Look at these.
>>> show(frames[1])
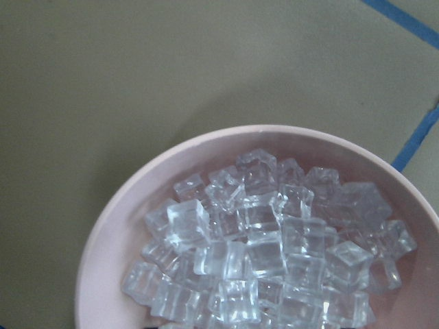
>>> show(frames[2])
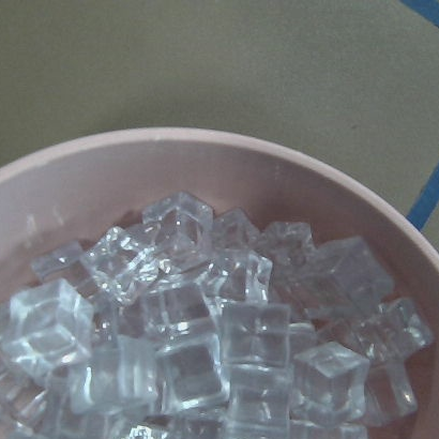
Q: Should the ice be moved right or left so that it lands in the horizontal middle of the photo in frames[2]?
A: Left.
